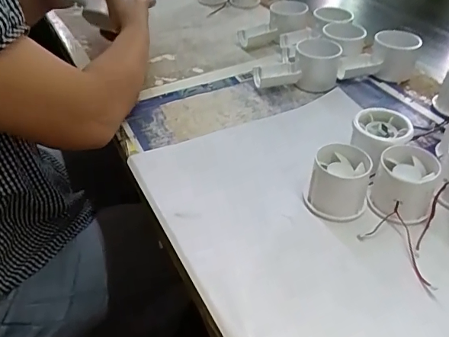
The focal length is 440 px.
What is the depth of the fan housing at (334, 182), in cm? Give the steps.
Edges: (349, 144), (330, 221)
Actual size ~ 7.4 cm
Size in the image = sqrt((349 - 330)**2 + (221 - 144)**2) = 79 px
Depth = focal length * actual size / size in the image = 440 * 7.4 / 79 = 41.2 cm
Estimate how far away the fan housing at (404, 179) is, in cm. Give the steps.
Edges: (407, 144), (383, 216)
Actual size ~ 7.0 cm
Size in the image = sqrt((407 - 383)**2 + (216 - 144)**2) = 76 px
Depth = focal length * actual size / size in the image = 440 * 7.0 / 76 = 40.5 cm
